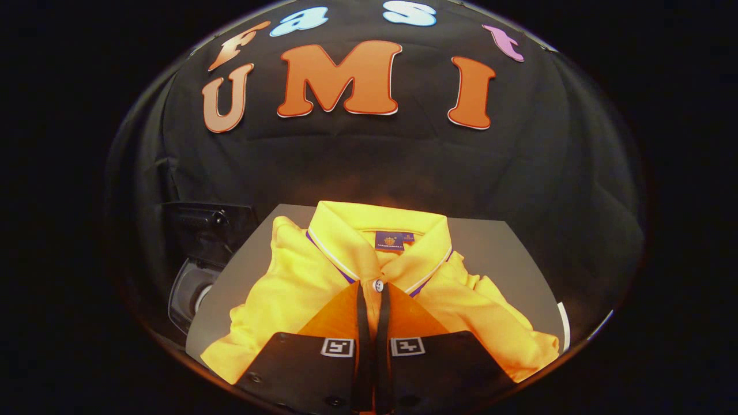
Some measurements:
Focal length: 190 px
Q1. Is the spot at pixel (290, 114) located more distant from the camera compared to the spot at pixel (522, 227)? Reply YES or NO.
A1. NO

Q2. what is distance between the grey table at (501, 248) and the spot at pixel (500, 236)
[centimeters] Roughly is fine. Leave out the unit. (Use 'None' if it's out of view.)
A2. 3

